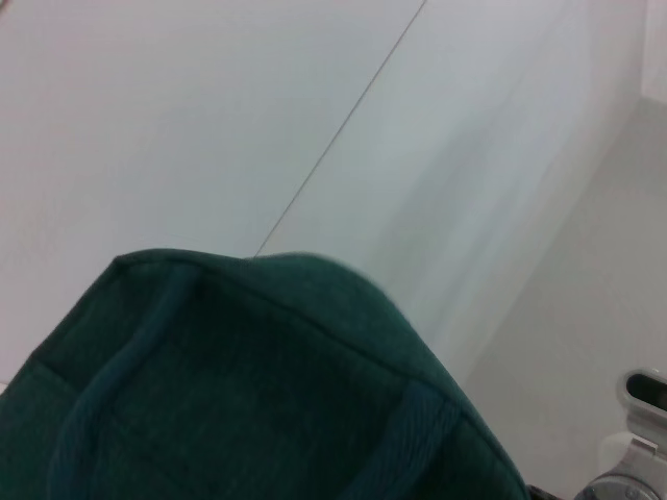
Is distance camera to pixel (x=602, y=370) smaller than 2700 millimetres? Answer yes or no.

Yes.

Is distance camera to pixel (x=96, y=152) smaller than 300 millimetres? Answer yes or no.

No.

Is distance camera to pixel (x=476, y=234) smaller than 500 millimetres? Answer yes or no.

No.

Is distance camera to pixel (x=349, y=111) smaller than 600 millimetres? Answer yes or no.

No.

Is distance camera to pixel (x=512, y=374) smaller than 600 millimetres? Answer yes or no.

No.

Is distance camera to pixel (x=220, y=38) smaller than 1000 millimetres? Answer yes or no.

Yes.

